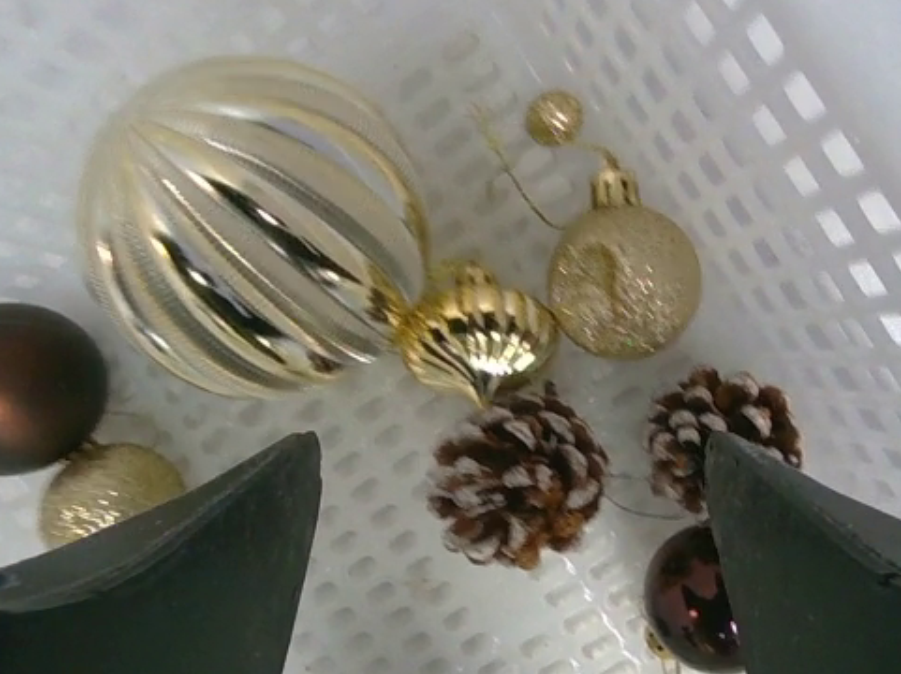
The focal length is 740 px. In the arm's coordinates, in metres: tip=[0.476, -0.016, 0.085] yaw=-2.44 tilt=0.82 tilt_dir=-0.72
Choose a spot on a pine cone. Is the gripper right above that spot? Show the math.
Pine cone: at (521, 470)
Spot straight below the gripper: (527, 431)
Error right in the image ~ -0.001 m
Error up in the image ~ -0.009 m
Image right, in the arm's axes = (cos(yaw), sin(yaw)) = (cos(-2.44), sin(-2.44)) = (-0.764, -0.645)
Image up, in the arm's axes = (-sin(yaw), cos(yaw)) = (0.645, -0.764)
Move = error right * image right + error up * image up = -0.001 * (-0.764, -0.645) + (-0.009) * (0.645, -0.764) = (-0.005, 0.008) m
Target = tip + move = (0.476, -0.016) + (-0.005, 0.008) = (0.471, -0.008) m
Length of the move = sqrt((-0.005)**2 + 0.008**2) = 0.009 m
Lined up (within 0.02 m)? 0.009 < 0.02, so yes
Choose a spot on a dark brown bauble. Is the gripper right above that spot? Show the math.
Dark brown bauble: at (10, 380)
Spot straight below the gripper: (527, 431)
Error right in the image ~ -0.130 m
Error up in the image ~ 0.012 m
Image right, in the arm's axes = (cos(yaw), sin(yaw)) = (cos(-2.44), sin(-2.44)) = (-0.764, -0.645)
Image up, in the arm's axes = (-sin(yaw), cos(yaw)) = (0.645, -0.764)
Move = error right * image right + error up * image up = -0.130 * (-0.764, -0.645) + 0.012 * (0.645, -0.764) = (0.107, 0.075) m
Target = tip + move = (0.476, -0.016) + (0.107, 0.075) = (0.583, 0.059) m
Length of the move = sqrt(0.107**2 + 0.075**2) = 0.131 m
Lined up (within 0.02 m)? 0.131 >= 0.02, so no
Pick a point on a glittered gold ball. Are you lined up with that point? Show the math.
Glittered gold ball: at (109, 483)
Spot straight below the gripper: (527, 431)
Error right in the image ~ -0.114 m
Error up in the image ~ -0.017 m
Image right, in the arm's axes = (cos(yaw), sin(yaw)) = (cos(-2.44), sin(-2.44)) = (-0.764, -0.645)
Image up, in the arm's axes = (-sin(yaw), cos(yaw)) = (0.645, -0.764)
Move = error right * image right + error up * image up = -0.114 * (-0.764, -0.645) + (-0.017) * (0.645, -0.764) = (0.076, 0.087) m
Target = tip + move = (0.476, -0.016) + (0.076, 0.087) = (0.552, 0.071) m
Length of the move = sqrt(0.076**2 + 0.087**2) = 0.116 m
Lined up (within 0.02 m)? 0.116 >= 0.02, so no
